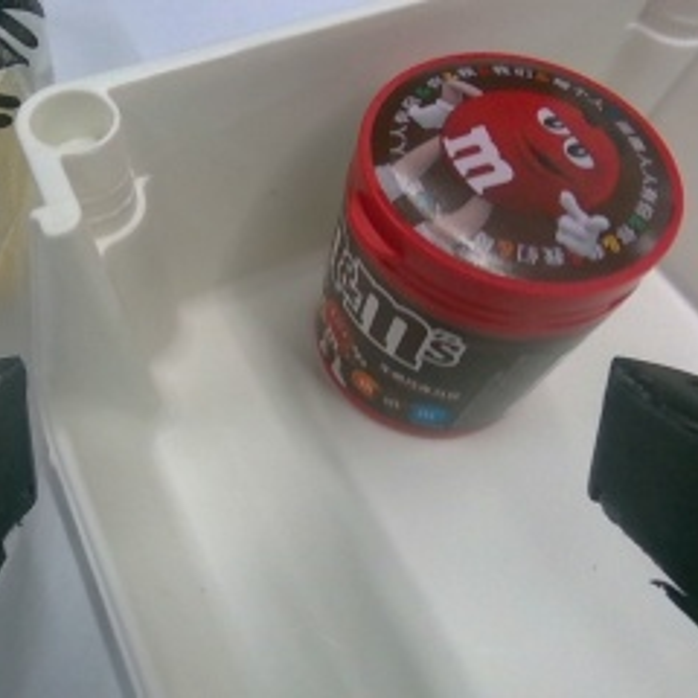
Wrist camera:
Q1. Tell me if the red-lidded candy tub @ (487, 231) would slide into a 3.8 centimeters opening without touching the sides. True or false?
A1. False

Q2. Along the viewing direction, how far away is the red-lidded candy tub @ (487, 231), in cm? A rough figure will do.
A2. 11

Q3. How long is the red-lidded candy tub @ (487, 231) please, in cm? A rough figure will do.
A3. 9

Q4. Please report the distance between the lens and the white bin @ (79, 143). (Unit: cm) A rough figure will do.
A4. 12

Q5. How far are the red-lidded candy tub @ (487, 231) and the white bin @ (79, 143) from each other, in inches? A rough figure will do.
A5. 3

